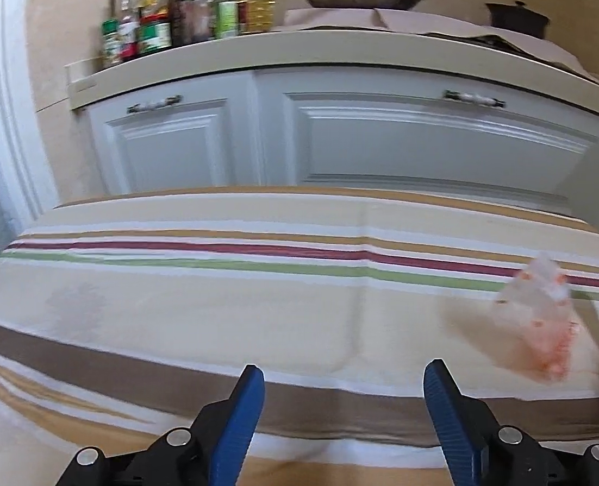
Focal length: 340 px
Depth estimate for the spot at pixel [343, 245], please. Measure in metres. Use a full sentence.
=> The camera depth at the spot at pixel [343, 245] is 0.264m.
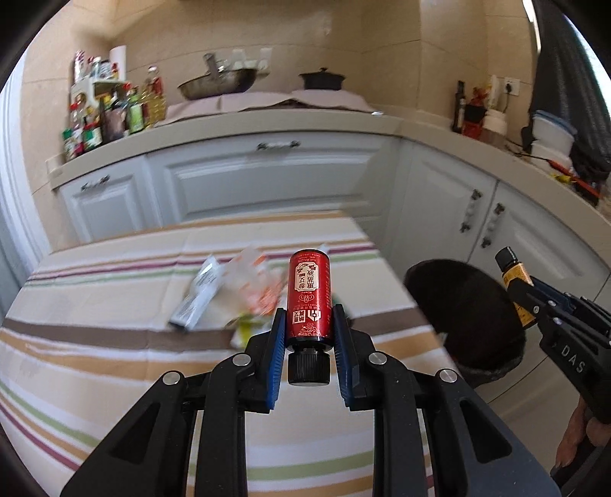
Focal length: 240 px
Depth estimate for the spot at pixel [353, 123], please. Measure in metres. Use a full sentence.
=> The camera depth at the spot at pixel [353, 123] is 0.609m.
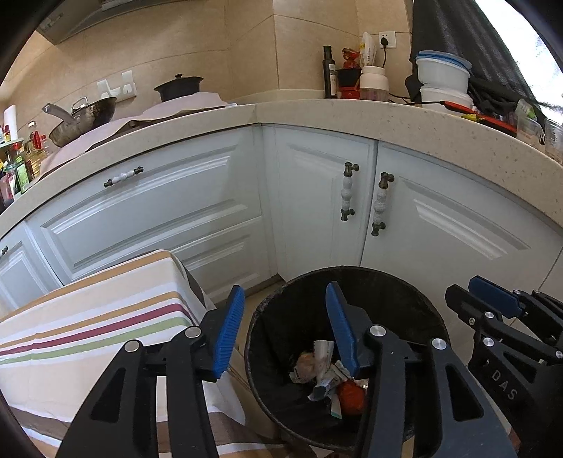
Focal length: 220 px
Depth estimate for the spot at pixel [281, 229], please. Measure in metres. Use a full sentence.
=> The camera depth at the spot at pixel [281, 229] is 0.743m.
